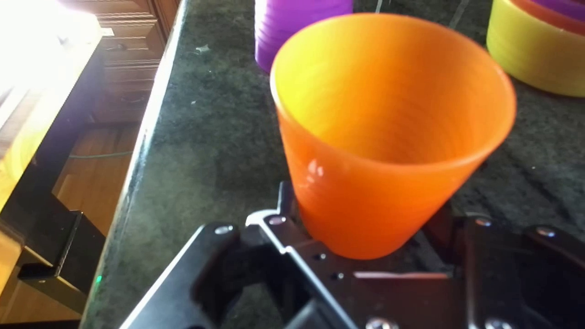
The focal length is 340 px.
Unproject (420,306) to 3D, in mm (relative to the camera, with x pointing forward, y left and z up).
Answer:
(86, -32, -36)

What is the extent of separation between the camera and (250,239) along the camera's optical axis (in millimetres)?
120

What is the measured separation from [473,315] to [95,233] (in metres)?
0.582

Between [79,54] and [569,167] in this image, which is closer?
[569,167]

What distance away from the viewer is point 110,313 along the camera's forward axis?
0.145 m

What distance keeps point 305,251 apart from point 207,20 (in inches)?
10.35

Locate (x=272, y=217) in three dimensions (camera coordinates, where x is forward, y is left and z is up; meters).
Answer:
(0.125, 0.008, -0.019)

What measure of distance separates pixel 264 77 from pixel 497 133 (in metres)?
0.180

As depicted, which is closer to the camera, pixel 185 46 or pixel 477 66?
pixel 477 66

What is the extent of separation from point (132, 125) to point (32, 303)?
738 millimetres

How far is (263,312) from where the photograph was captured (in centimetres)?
14.5

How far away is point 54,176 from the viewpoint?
430mm

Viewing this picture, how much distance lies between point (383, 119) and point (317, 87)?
37mm

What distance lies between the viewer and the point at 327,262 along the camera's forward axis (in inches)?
3.71

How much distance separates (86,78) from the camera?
49.9 centimetres

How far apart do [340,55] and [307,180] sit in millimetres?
57

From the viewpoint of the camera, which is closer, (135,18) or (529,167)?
(529,167)

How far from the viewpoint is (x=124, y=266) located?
0.518 feet

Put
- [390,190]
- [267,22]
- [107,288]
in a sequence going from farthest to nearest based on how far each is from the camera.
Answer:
[267,22], [107,288], [390,190]

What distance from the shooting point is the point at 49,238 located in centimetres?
43.7

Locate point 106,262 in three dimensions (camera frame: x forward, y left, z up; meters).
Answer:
(0.160, 0.090, -0.046)

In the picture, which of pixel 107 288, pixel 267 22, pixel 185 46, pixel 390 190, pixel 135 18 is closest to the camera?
pixel 390 190

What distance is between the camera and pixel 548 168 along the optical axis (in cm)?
19.2
